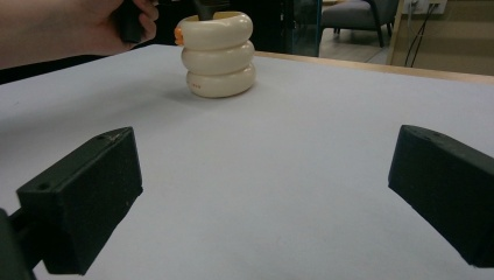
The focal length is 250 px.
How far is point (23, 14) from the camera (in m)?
0.250
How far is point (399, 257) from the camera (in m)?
0.142
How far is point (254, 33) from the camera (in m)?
1.475
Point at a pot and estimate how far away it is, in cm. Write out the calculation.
Position in the image: (218, 55)
Edges: (213, 20), (221, 97)
Size in pixels = √((221 - 213)² + (97 - 20)²) = 77 px
Physical size ≈ 9.5 cm
Depth = focal length · physical size / size in pixels = 250 · 9.5 / 77 = 30.8 cm
